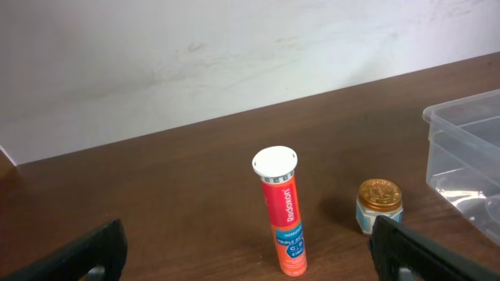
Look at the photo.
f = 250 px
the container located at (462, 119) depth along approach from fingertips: 19.4 cm.
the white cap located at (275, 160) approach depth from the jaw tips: 8.7 cm.
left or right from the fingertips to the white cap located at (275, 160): Right.
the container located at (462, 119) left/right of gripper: Right.
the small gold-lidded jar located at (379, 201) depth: 24.0 cm.
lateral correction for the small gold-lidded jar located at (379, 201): Right.
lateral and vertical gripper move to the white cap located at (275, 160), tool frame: Right by 1.8 cm, down by 2.1 cm.
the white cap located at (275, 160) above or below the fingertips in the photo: Above.
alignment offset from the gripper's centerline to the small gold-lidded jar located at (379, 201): Right by 12.2 cm, down by 8.5 cm.
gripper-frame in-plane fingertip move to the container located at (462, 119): Right by 23.8 cm, down by 3.1 cm.
